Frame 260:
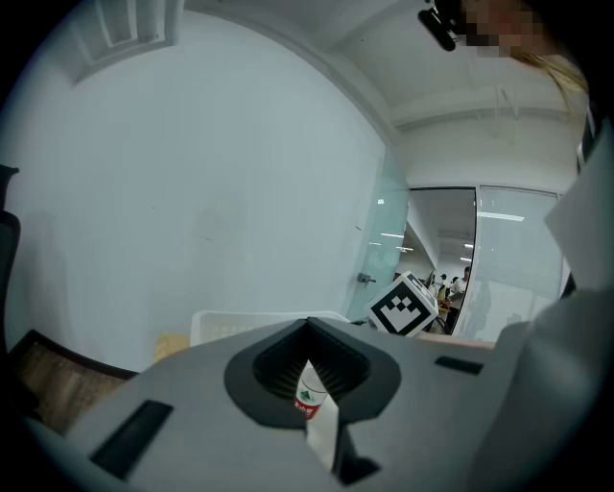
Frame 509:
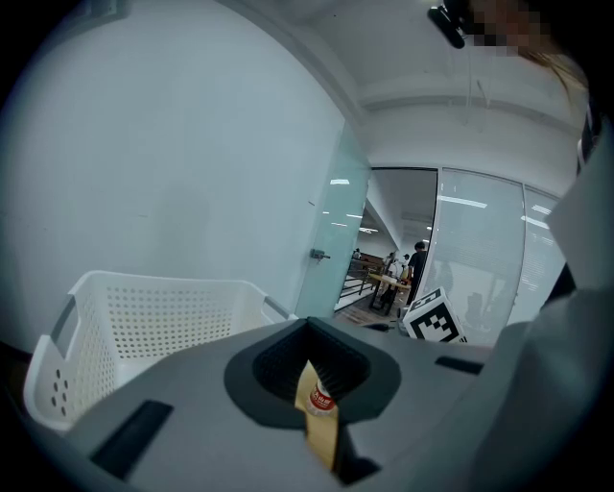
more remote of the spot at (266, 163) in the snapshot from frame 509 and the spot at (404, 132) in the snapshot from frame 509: The spot at (404, 132) in the snapshot from frame 509.
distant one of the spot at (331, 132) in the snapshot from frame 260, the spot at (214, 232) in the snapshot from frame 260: The spot at (331, 132) in the snapshot from frame 260.
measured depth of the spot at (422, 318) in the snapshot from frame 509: 14 centimeters.
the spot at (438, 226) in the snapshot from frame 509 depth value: 124 centimeters.
